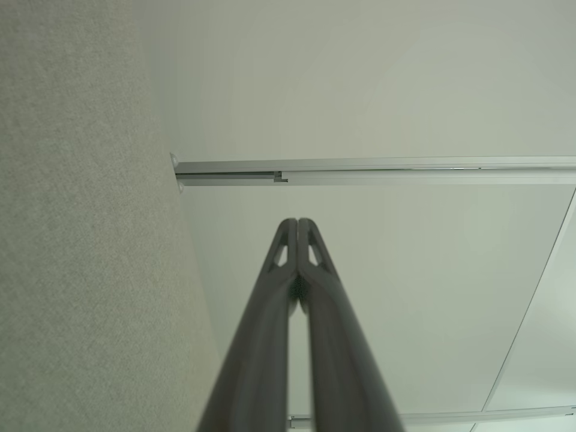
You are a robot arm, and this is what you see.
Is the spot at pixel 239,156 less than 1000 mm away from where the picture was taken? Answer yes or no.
Yes
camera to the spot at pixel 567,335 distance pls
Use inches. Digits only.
36.5
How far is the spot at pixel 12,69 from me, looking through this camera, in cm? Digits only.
16.2
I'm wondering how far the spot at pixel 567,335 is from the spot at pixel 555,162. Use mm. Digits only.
687
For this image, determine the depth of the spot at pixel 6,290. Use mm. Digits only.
160
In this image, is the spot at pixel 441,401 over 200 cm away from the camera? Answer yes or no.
No
